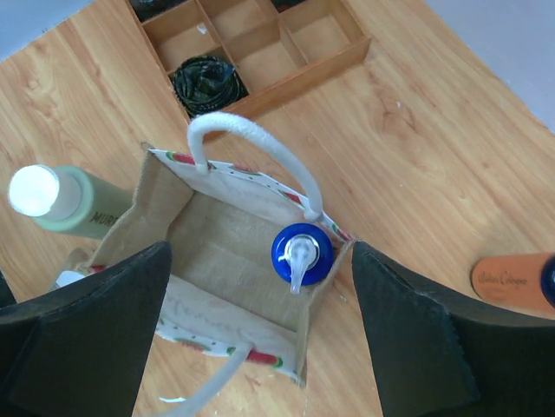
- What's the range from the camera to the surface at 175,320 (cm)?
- 31.3cm
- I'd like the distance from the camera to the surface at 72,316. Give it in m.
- 0.078m
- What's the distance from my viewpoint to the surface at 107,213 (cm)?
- 36.6cm
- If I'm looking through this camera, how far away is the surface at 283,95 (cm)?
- 45.3cm
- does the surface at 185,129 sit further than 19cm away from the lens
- yes
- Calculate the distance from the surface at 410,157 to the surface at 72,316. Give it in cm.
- 44.1cm
